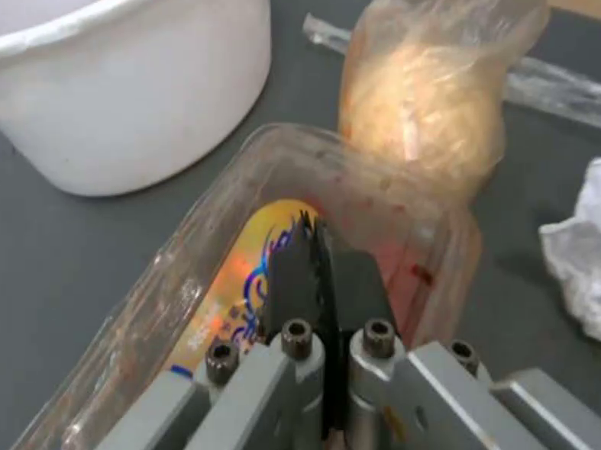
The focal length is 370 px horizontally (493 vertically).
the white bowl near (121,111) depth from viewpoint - 18.5cm
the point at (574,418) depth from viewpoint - 6.6cm
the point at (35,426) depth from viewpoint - 15.6cm
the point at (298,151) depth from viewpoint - 19.7cm
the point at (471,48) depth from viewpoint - 15.9cm
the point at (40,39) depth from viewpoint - 14.5cm
